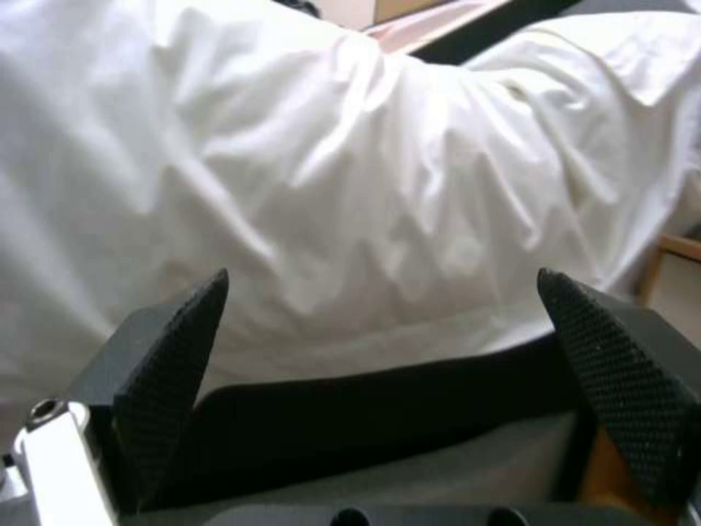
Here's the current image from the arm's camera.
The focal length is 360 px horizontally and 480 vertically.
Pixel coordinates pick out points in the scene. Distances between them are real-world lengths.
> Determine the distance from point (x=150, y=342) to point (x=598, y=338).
0.112 m.
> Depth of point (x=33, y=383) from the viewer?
0.233 m.
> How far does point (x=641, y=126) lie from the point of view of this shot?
0.338 m.
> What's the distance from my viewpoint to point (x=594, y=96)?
0.336 m.
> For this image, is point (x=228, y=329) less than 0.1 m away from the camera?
No.
